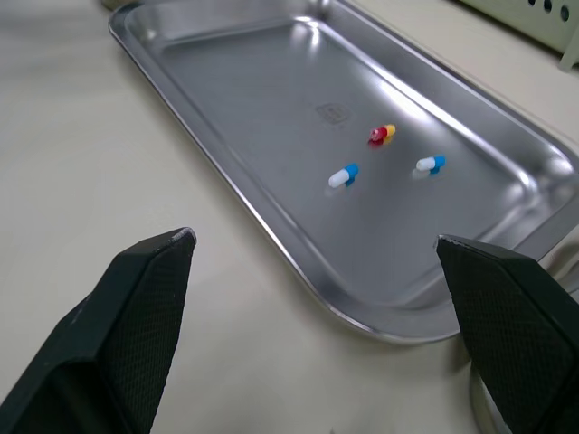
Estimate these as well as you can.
The distance from the camera to the surface at (236, 325) is 15 cm.
The image puts the surface at (352, 72) at a depth of 29 cm.
The z-distance from the camera to the surface at (287, 174) is 20 cm.
Relative to the camera, the surface at (143, 89) sits at a depth of 24 cm.
